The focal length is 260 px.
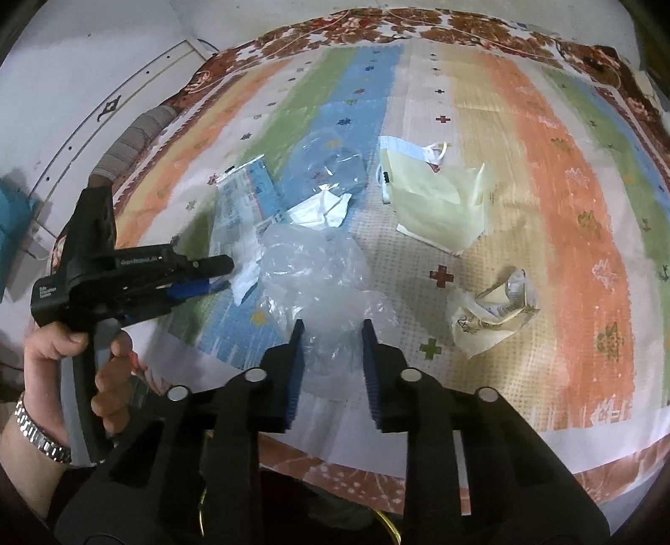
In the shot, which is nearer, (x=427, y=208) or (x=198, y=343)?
(x=427, y=208)

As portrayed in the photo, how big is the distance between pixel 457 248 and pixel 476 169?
6.9cm

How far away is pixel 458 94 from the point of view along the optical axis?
1.044 feet

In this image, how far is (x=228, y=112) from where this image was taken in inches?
19.47

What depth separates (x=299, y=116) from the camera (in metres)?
0.383

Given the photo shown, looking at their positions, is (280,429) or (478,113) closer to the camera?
(280,429)

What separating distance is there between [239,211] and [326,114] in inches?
8.55

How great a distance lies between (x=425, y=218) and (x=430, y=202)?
1.8 cm

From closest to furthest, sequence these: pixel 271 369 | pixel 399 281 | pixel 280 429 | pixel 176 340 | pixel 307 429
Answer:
pixel 280 429 < pixel 271 369 < pixel 307 429 < pixel 399 281 < pixel 176 340

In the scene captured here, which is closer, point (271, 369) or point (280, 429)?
point (280, 429)

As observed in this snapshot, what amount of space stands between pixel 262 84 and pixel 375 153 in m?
0.492

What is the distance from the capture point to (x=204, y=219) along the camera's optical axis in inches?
12.20

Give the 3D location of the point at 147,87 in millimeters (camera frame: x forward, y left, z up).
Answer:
(694, 835, 816)

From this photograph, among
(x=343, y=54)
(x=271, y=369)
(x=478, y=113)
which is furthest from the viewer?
(x=343, y=54)

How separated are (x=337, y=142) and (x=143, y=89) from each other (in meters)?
1.121

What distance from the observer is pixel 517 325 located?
145 mm

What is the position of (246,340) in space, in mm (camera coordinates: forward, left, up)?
(216, 78, -60)

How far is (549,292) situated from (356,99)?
39.7 cm

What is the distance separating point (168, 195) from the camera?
0.375 meters

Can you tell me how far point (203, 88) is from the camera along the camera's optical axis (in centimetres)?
72.1

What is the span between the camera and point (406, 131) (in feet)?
0.960

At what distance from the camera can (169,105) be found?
636 millimetres

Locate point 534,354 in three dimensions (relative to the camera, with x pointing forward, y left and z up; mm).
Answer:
(144, -149, -62)
